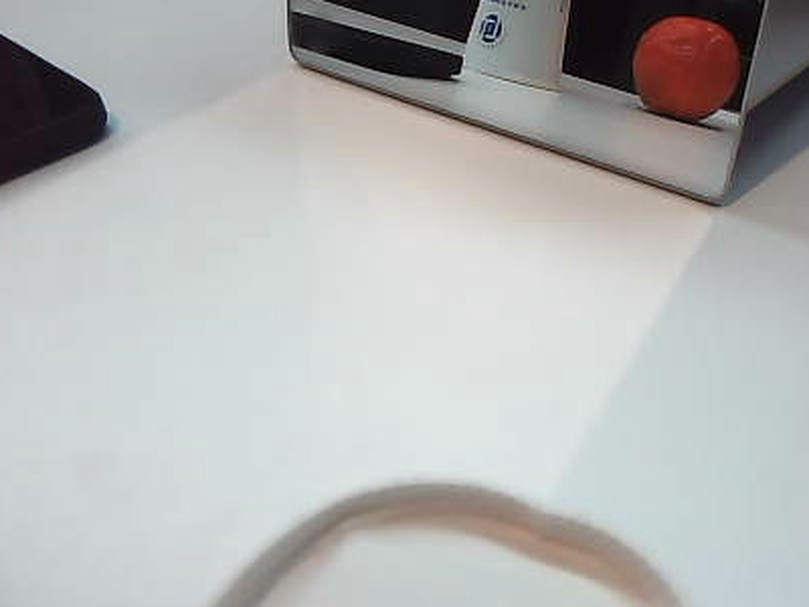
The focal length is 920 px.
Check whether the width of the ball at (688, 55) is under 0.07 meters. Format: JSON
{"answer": true}
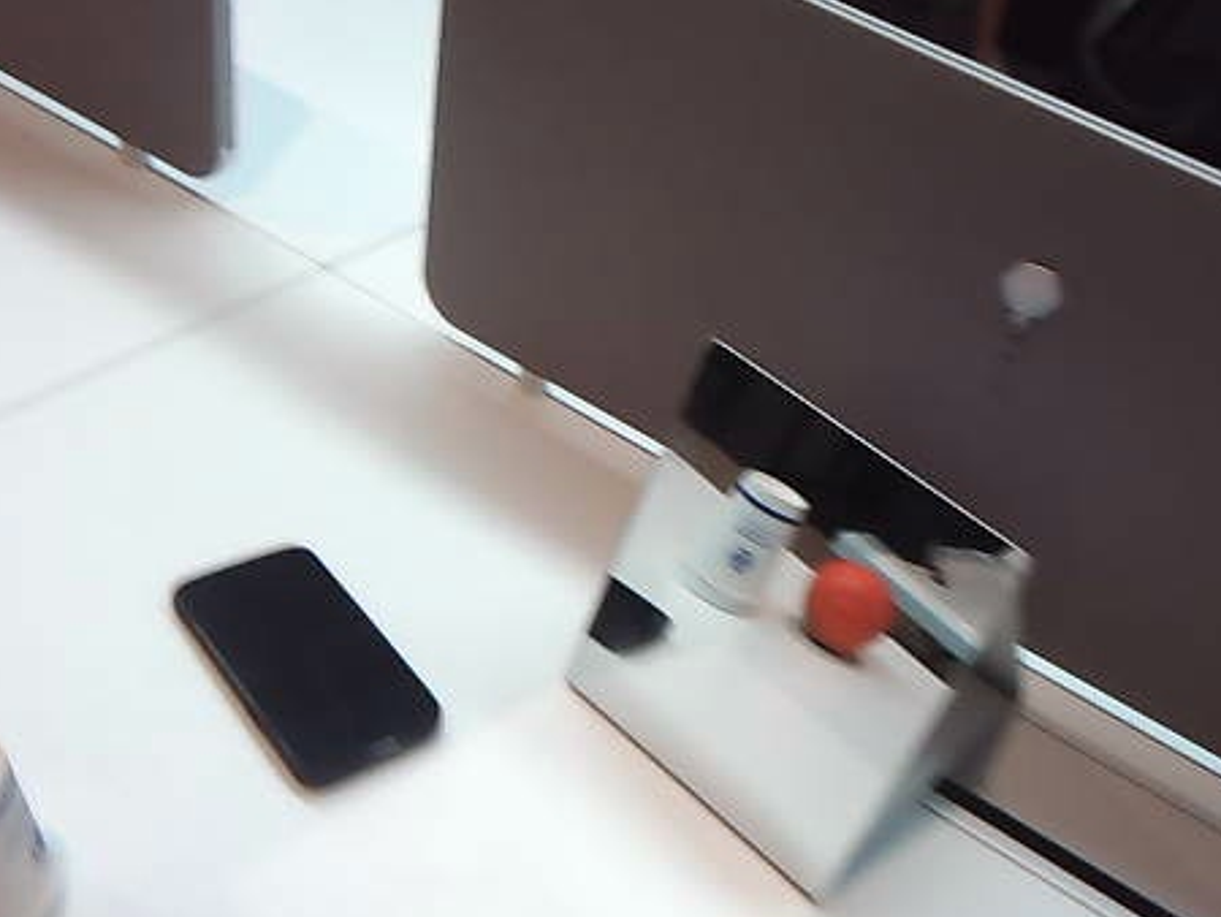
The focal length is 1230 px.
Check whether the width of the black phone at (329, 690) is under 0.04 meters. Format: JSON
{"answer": false}
